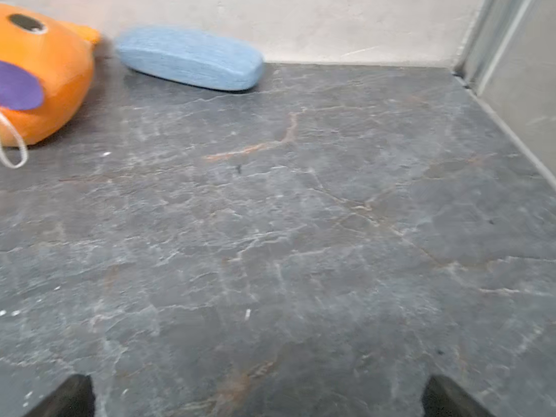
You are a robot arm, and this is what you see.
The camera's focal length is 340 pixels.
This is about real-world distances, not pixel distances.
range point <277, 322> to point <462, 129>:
258 millimeters.
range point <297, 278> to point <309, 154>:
114 millimeters.
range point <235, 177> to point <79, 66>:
140 millimeters.
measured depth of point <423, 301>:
208 millimeters.
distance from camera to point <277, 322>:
192 millimeters.
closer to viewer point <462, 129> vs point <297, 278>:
Point <297, 278>.
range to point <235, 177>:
262 millimeters.
